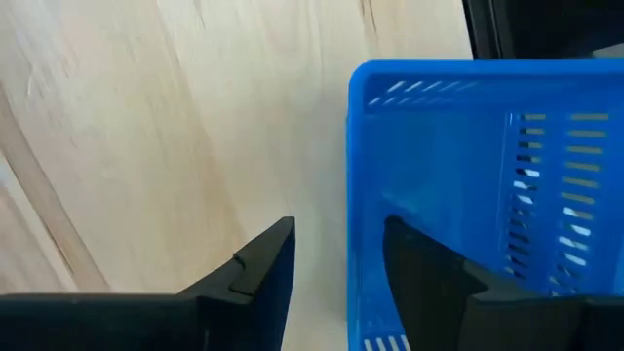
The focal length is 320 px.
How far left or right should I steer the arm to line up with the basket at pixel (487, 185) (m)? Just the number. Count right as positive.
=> 0.091
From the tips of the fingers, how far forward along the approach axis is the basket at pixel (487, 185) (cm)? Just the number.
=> 7.5
